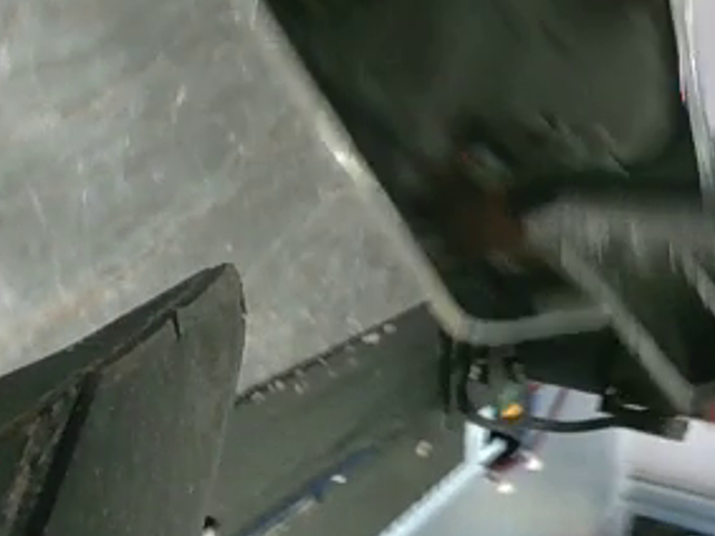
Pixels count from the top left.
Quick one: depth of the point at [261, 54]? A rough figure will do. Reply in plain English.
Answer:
That's 0.39m.
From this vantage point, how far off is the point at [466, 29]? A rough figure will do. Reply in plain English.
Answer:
The depth is 0.17m.
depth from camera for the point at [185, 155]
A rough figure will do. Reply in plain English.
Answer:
Its depth is about 0.37m.
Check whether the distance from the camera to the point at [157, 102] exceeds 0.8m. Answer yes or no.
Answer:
No.
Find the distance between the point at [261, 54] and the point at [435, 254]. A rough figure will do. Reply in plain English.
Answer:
0.19m
